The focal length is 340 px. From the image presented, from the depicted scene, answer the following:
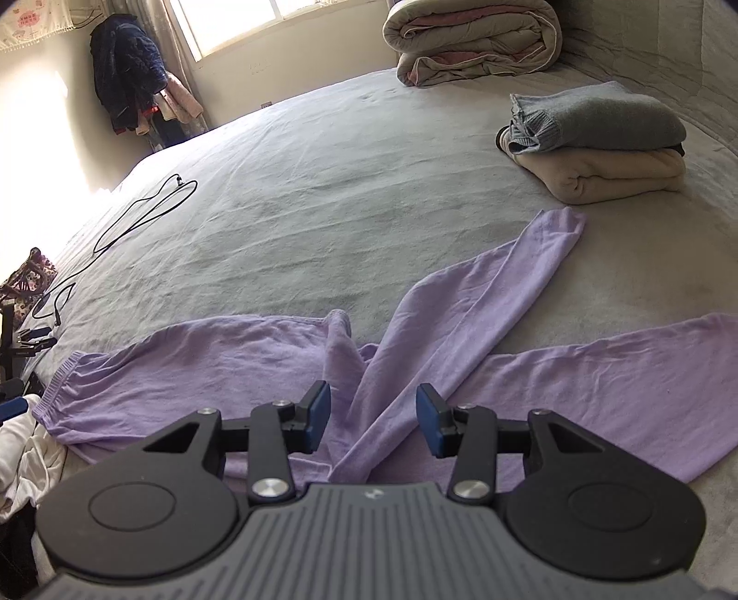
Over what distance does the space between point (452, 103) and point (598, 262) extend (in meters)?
0.54

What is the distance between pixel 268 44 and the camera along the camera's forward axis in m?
1.82

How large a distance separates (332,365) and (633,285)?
9.54 inches

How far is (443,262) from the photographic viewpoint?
29.4 cm

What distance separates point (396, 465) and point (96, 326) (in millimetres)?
515

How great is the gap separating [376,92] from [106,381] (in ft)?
3.17

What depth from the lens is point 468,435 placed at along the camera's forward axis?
0.262ft

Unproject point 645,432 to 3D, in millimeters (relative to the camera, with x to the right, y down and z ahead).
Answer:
(158, 72, 142)

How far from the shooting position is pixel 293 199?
475mm

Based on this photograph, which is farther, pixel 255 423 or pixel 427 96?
pixel 427 96

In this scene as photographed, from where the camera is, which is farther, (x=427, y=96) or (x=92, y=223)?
(x=92, y=223)

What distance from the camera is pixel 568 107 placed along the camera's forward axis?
23.7 cm

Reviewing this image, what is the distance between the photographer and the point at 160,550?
36 millimetres

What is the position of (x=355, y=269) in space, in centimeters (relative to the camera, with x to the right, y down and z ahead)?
(-1.5, -3.5, 32.0)

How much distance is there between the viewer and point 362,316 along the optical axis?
0.904 ft

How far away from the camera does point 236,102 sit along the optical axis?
2106 mm

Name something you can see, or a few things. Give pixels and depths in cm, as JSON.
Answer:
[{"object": "bed", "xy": [323, 185], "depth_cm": 47.7}, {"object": "purple trousers", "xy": [222, 365], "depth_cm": 27.2}]

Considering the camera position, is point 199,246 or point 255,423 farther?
point 199,246
